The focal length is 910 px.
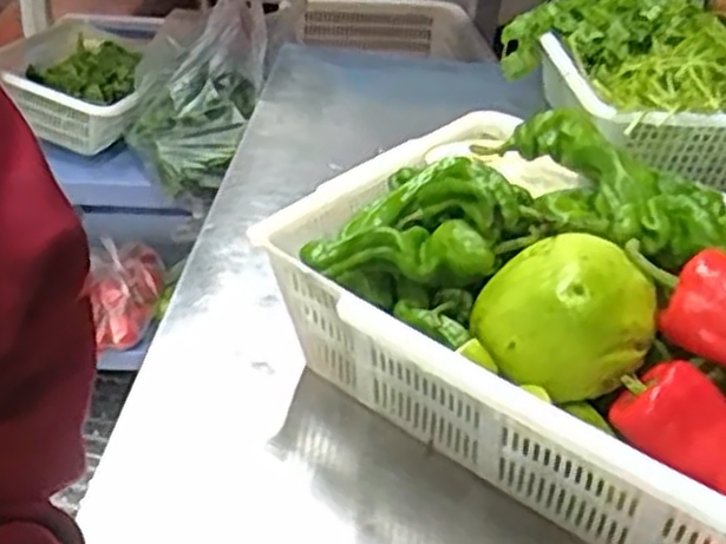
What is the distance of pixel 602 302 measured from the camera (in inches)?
19.34

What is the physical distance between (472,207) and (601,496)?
0.18 metres

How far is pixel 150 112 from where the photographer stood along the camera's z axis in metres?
1.33

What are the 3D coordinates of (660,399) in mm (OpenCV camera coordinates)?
(152, 67, 484)

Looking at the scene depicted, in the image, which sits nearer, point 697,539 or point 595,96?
point 697,539

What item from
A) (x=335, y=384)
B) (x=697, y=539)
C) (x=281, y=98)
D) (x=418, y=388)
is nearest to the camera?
(x=697, y=539)

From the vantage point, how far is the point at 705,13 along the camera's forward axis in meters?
1.05

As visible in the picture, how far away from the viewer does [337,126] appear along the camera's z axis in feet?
3.11

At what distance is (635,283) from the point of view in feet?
1.66

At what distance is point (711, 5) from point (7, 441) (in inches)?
40.31

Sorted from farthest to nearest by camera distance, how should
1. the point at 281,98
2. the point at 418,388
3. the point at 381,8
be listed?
the point at 381,8
the point at 281,98
the point at 418,388

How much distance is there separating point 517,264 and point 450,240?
4.4 cm

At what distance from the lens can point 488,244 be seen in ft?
1.77

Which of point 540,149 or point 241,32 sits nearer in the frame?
point 540,149

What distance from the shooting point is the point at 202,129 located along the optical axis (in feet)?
4.26

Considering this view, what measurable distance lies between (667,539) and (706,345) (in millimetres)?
104

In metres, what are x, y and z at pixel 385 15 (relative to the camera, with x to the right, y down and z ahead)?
(0.039, -0.500, 1.848)

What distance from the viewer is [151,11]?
147.6 cm

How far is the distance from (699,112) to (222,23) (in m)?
0.71

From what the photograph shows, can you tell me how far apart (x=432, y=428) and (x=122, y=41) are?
1.14 m

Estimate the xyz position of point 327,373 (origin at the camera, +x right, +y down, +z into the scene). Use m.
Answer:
(-0.024, 0.069, 0.612)

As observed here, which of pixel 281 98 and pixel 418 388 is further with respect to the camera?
pixel 281 98

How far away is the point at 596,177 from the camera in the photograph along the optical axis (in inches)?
25.55
